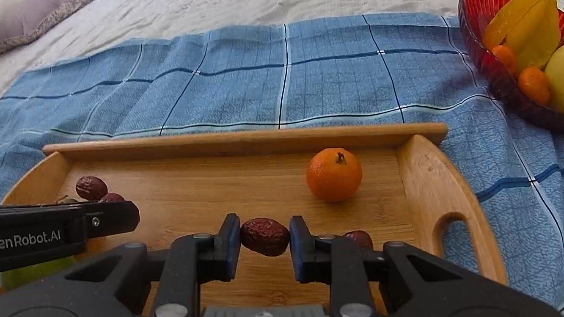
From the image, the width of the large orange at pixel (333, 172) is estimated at 3 centimetres.
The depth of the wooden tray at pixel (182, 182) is 23 centimetres.
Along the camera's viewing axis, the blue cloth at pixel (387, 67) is 30 centimetres out.
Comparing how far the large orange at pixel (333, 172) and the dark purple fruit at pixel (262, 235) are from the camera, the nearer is the dark purple fruit.
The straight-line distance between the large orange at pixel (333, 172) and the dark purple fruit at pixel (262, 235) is 8 centimetres.
